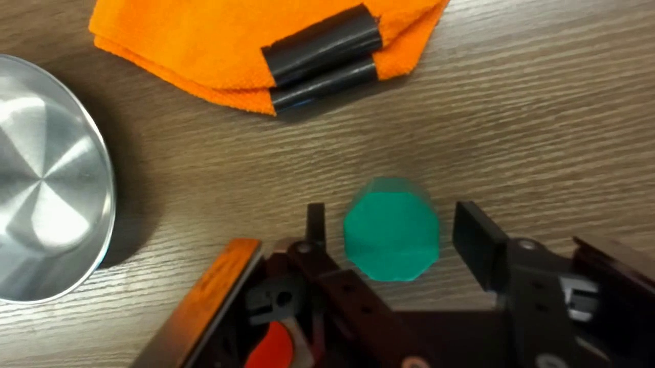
Where in the image do you see the green block, and how far from the camera (in m)? (Use "NOT_FOUND" if it's out of view.) -> <392, 236>, 0.17 metres
Need depth of the surface at <176, 122> from the camera. Give it in m. Roughly is fine. Use a full sentence. -> The surface at <176, 122> sits 0.21 metres from the camera.
Taking the surface at <570, 42> as the closer one, how much farther is the surface at <47, 177>, in m? Roughly is fine. Use a full sentence. -> The additional distance from the camera to the surface at <47, 177>, beyond the surface at <570, 42>, is 0.05 metres.
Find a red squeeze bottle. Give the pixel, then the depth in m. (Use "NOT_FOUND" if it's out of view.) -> NOT_FOUND
